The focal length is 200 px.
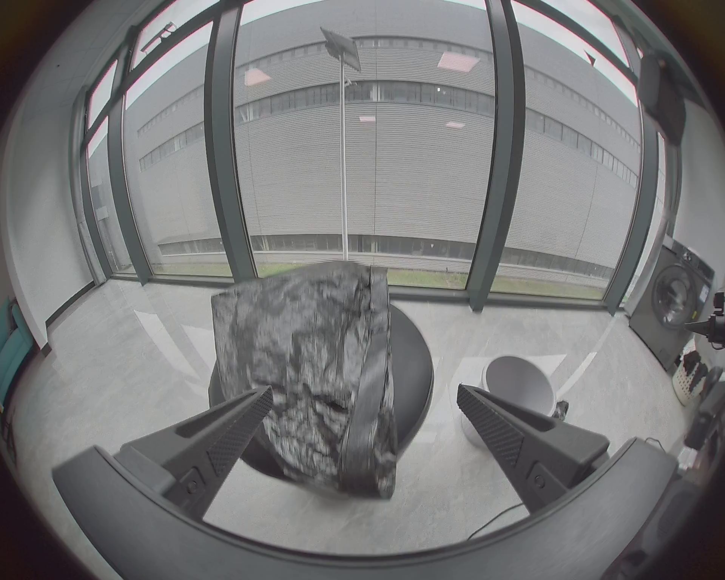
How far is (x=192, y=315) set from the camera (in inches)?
39.65

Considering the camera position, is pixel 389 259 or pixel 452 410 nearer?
pixel 452 410

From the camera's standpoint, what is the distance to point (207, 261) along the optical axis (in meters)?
1.20

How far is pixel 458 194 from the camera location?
0.88 metres

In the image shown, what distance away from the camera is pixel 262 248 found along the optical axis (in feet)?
3.76

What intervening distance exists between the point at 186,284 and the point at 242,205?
37.17 inches

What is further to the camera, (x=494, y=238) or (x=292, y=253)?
(x=292, y=253)

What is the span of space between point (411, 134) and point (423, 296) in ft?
2.86

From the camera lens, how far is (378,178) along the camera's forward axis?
88.5 centimetres

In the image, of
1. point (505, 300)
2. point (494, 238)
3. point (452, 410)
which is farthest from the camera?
point (505, 300)

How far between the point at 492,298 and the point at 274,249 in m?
1.40

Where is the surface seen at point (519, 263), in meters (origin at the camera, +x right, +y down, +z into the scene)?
(0.964, -0.172, 0.999)

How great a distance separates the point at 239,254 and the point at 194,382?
2.519 feet

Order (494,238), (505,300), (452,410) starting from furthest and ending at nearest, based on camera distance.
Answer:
(505,300) > (494,238) > (452,410)

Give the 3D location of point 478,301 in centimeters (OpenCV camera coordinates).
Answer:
(66.6, 5.8, 101.7)

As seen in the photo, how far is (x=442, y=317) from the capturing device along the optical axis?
3.415ft

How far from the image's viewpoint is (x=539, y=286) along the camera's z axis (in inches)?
41.59

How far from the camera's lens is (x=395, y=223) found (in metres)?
1.00

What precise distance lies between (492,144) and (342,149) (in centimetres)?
74.3

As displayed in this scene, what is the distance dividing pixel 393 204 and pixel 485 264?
577mm

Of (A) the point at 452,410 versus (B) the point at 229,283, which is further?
(B) the point at 229,283

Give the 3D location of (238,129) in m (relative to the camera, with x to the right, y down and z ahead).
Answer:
(-0.680, -0.887, 0.767)

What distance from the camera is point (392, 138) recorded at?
0.77 metres
